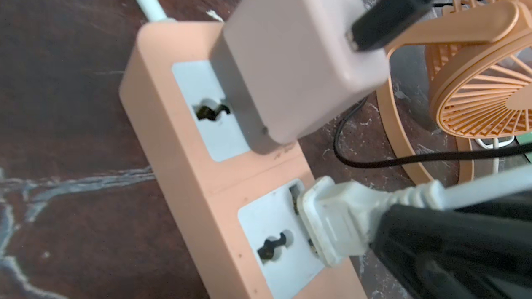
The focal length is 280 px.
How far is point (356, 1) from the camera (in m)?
0.078
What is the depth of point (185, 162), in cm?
9.0
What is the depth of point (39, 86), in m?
0.097
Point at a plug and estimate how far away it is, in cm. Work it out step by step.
Position in the image: (292, 74)
Edge pixels: (216, 74), (364, 6)
Size in the image = √((364 − 216)² + (74 − 6)²) = 163 px
True size ≈ 4.9 cm
Distance = focal length × true size / size in the image = 280 × 4.9 / 163 = 8.4 cm
